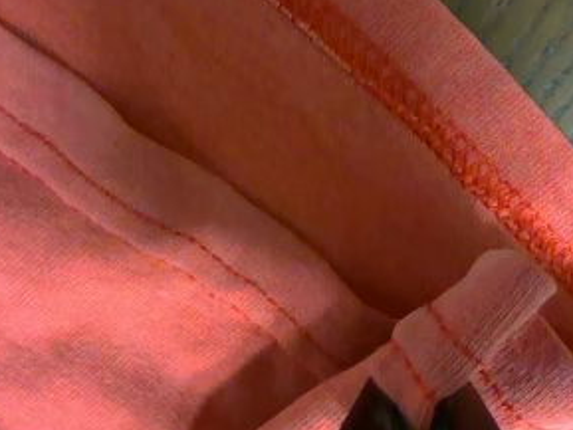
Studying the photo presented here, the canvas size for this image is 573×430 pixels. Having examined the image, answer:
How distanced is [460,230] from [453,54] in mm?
29

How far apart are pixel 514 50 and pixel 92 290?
82 mm

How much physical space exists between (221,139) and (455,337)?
0.161 ft

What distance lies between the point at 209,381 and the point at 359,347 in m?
0.030

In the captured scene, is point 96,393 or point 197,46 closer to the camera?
point 197,46

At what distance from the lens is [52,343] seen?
0.415ft

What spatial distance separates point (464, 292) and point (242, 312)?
1.54 inches

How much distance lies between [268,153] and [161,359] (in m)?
0.043

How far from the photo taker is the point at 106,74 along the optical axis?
0.363 feet

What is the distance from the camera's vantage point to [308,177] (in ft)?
0.351

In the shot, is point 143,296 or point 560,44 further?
point 143,296

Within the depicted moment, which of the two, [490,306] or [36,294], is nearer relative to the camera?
[490,306]

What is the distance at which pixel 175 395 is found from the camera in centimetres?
12.5

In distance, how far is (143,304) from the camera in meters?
0.120

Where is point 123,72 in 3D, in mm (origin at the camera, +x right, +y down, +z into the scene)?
(-26, -23, 110)

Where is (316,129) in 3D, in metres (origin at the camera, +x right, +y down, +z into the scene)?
(0.005, -0.014, 0.104)

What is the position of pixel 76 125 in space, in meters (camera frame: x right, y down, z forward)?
(-0.033, -0.015, 0.112)

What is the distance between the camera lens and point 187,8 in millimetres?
104

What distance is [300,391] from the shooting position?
0.118m

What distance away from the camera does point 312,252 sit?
0.362ft

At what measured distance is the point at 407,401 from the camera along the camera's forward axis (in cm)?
8.5
